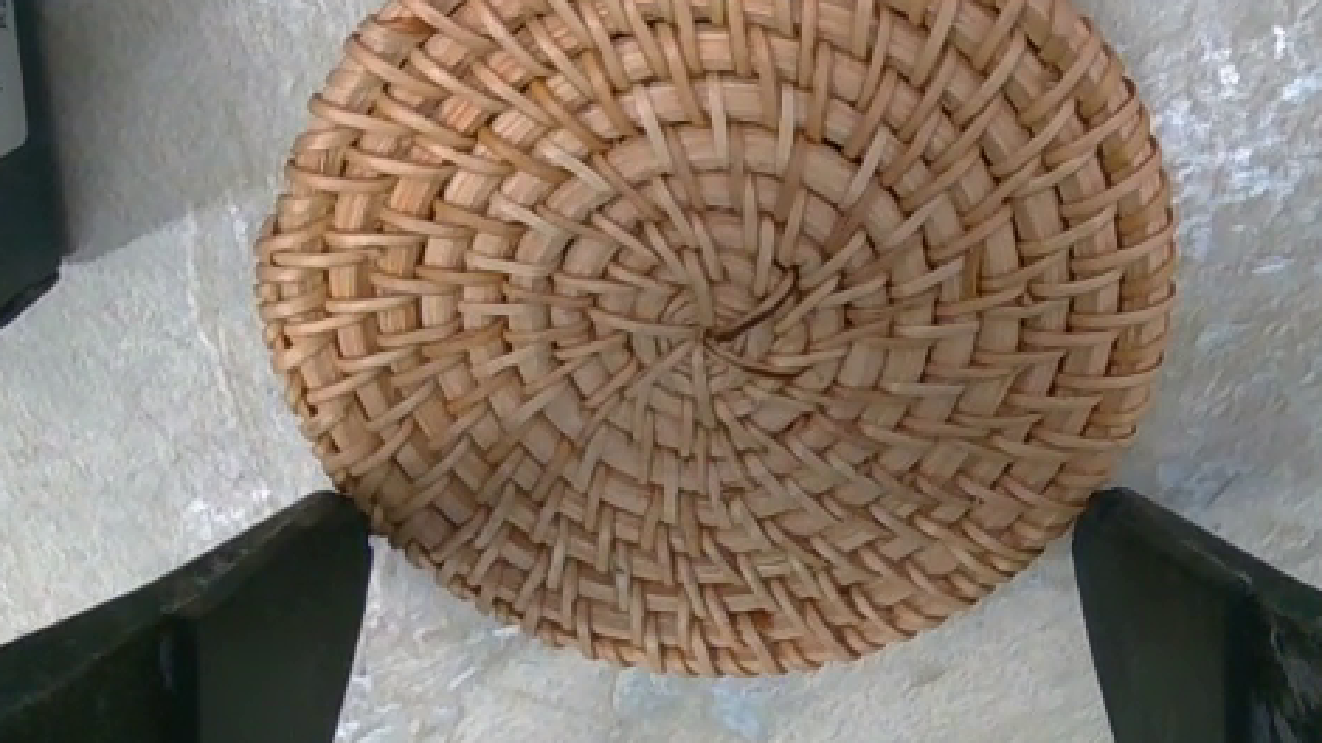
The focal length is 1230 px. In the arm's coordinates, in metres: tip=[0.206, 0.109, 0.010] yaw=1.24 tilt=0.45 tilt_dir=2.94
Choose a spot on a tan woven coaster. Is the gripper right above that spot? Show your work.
Tan woven coaster: pixel (715, 254)
Spot straight below the gripper: (721, 513)
Error right in the image: about 0.000 m
Error up in the image: about 0.035 m
Image right, in the arm's axes = (cos(yaw), sin(yaw)) = (cos(1.24), sin(1.24)) = (0.325, 0.946)
Image up, in the arm's axes = (-sin(yaw), cos(yaw)) = (-0.946, 0.325)
Move = error right * image right + error up * image up = 0.000 * (0.325, 0.946) + 0.035 * (-0.946, 0.325) = (-0.033, 0.011) m
Goal = tip + move = (0.206, 0.109) + (-0.033, 0.011) = (0.173, 0.120) m
Length of the move = sqrt((-0.033)^2 + 0.011^2) = 0.035 m
Lined up (within 0.02 m)? 0.035 >= 0.02, so no
